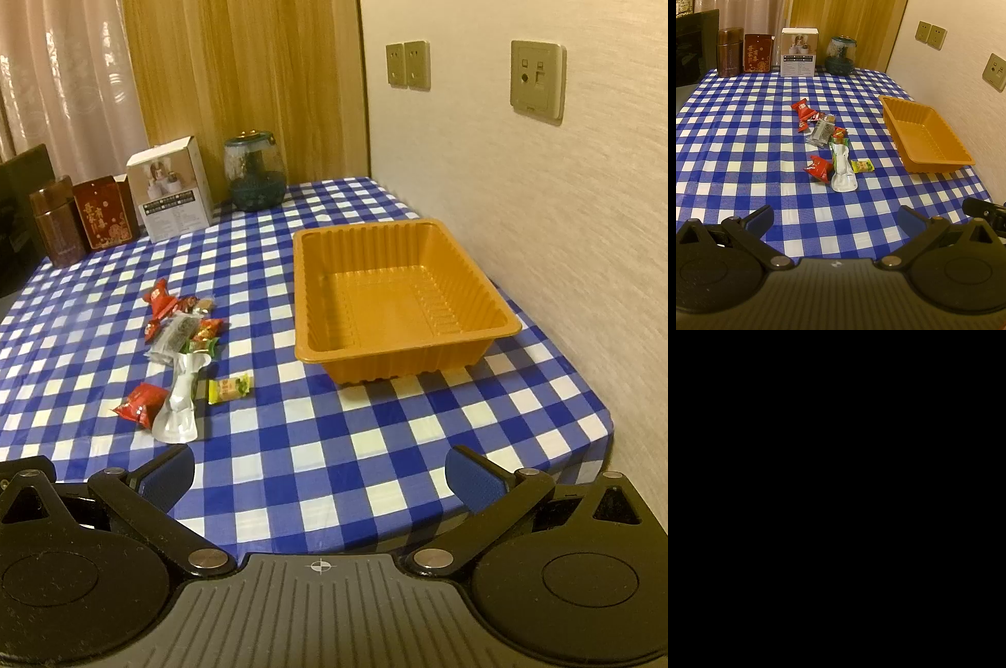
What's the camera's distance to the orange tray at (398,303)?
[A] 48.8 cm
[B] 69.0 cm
A
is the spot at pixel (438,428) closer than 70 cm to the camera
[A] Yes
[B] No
A
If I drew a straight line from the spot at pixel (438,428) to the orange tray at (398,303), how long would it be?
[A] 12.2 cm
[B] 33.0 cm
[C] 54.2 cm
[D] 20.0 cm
D
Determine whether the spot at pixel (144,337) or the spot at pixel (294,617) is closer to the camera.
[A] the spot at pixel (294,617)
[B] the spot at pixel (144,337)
A
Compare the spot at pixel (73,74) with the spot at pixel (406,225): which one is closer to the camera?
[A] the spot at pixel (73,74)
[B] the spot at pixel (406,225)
B
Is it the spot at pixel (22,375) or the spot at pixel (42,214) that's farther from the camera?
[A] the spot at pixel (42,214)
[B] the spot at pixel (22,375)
A
